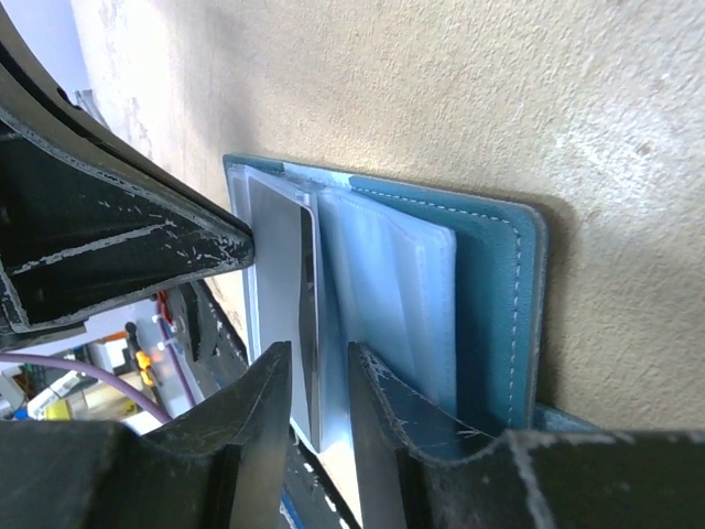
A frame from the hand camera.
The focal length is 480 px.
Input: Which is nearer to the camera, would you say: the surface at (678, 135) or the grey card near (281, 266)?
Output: the surface at (678, 135)
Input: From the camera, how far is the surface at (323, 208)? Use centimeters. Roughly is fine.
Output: ~14 centimeters
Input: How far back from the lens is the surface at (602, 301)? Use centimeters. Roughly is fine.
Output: ~8 centimeters
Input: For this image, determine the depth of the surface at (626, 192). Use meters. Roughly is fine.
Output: ~0.07 meters
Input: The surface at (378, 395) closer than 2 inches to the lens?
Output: no
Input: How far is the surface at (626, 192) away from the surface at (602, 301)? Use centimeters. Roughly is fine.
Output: ~2 centimeters
